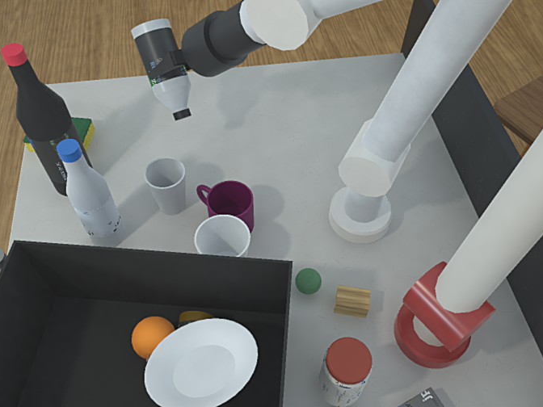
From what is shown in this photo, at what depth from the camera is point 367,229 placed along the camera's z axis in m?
0.89

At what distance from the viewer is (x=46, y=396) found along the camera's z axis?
75.7 cm

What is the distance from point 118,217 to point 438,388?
1.880ft

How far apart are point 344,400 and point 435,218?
38.8 centimetres

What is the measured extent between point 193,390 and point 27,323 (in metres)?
0.28

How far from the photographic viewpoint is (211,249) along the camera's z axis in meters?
0.88

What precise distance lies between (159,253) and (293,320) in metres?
0.25

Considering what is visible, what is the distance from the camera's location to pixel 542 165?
1.670 feet

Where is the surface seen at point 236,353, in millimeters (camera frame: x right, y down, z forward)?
(-47, 202, 703)

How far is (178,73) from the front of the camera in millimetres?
876

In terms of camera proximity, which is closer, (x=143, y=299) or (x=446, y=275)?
(x=446, y=275)

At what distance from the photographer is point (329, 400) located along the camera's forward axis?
741mm

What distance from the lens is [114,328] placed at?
81.7 centimetres

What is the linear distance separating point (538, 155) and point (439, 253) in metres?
0.41

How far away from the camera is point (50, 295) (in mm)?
826

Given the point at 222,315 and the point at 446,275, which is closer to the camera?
the point at 446,275

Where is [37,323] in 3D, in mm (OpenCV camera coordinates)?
(-352, 181, 790)

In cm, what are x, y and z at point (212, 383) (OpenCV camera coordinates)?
(-7.6, 23.3, 67.1)

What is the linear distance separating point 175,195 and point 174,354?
0.930 feet

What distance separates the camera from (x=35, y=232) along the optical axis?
0.92m
